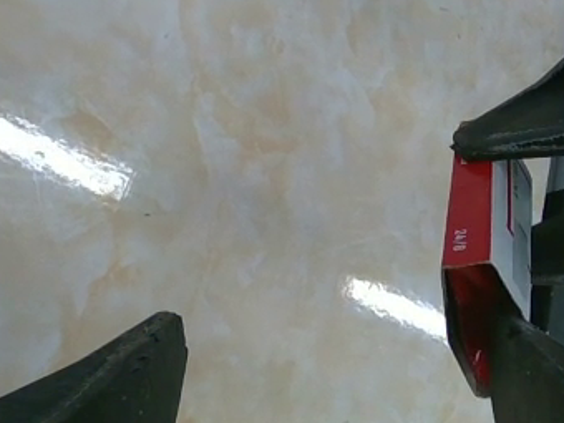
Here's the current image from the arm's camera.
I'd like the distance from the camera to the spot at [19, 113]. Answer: 22.9 centimetres
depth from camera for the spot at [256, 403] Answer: 26.8 centimetres
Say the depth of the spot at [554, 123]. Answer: 15.3 centimetres
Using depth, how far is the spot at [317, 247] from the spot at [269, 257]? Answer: 2.7 centimetres
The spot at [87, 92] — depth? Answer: 24.4 centimetres
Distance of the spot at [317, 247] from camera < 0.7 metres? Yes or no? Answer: yes
